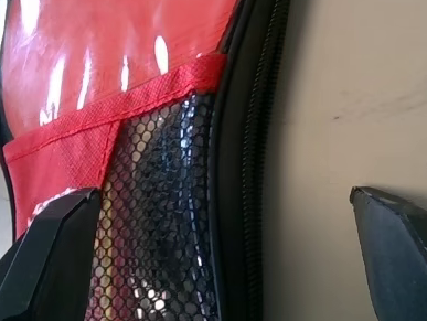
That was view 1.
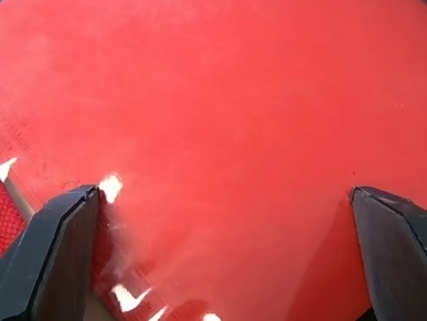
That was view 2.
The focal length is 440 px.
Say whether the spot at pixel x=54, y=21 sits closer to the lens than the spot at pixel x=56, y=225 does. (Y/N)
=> N
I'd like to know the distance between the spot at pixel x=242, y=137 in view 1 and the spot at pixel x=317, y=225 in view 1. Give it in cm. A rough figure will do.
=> 4 cm
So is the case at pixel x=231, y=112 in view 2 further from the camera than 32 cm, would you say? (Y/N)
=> N
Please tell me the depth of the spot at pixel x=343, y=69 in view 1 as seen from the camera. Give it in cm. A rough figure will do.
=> 15 cm
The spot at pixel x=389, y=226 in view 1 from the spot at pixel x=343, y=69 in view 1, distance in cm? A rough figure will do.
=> 6 cm
